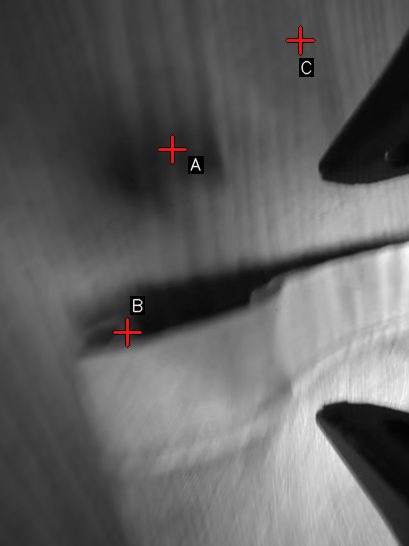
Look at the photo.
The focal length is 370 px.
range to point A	123 mm
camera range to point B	127 mm
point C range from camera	130 mm
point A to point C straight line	59 mm
